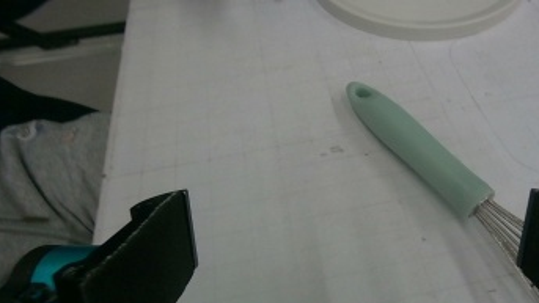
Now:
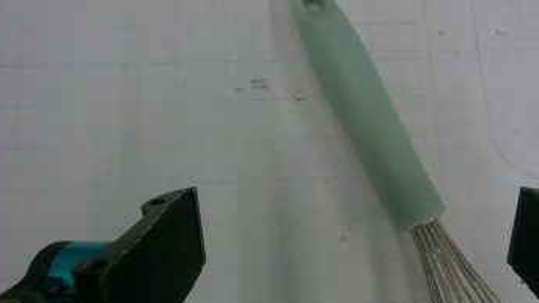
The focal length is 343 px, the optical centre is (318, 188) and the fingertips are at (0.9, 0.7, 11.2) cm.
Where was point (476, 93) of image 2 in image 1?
[486, 129]
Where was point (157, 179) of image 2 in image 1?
[277, 220]
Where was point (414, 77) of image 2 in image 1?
[440, 128]
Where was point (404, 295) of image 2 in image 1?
[486, 274]
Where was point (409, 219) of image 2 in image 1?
[469, 202]
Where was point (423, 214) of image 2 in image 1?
[478, 195]
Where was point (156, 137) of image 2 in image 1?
[271, 193]
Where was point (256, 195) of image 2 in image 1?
[351, 219]
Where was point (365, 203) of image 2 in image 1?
[432, 211]
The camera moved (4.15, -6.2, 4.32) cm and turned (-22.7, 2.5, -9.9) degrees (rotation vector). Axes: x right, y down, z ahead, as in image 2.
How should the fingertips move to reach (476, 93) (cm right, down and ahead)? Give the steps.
Match in image 1: (486, 129)
Lens distortion: small
Corrected for the turn = (486, 129) rotated by (22.7, -2.5, 9.9) degrees = (511, 9)
Parallax in y = 9 - 93 = -84 px
Pixels from centre = 9 - 188 = -179 px
Depth = (focal length * move down - pixels from centre * move ahead) / parallax = (343 * (-6.2) - (-179) * 4.32) / (-84) = (-2126.6 - (-773.28)) / (-84) = -1353.32 / (-84) = 16.1 cm
Right of the camera = (x - centre x) * depth / focal length = (476 - 318) * 16.1 / 343 = 7.4 cm
Down from the camera = (y - centre y) * depth / focal length = (93 - 188) * 16.1 / 343 = -4.5 cm
From the fingertips = (right, down, depth) - fingertips = (7.4, -4.5, 16.1) - (0.9, 0.7, 11.2) = (6.5, -5.2, 4.9) cm
Between the fingers? no
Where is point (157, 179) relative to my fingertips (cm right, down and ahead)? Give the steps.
Match in image 1: (277, 220)
Lens distortion: small
Corrected for the turn = (277, 220) rotated by (22.7, -2.5, 9.9) degrees = (266, 72)
Parallax in x = 266 - 157 = 109 px
Pixels from centre = 266 - 318 = -52 px
Depth = (focal length * move right - pixels from centre * move ahead) / parallax = (343 * 4.15 - (-52) * 4.32) / 109 = (1423.45 - (-224.64)) / 109 = 1648.09 / 109 = 15.1 cm
Right of the camera = (x - centre x) * depth / focal length = (157 - 318) * 15.1 / 343 = -7.1 cm
Down from the camera = (y - centre y) * depth / focal length = (179 - 188) * 15.1 / 343 = -0.4 cm
From the fingertips = (right, down, depth) - fingertips = (-7.1, -0.4, 15.1) - (0.9, 0.7, 11.2) = (-8.0, -1.1, 3.9) cm
Between the fingers? no
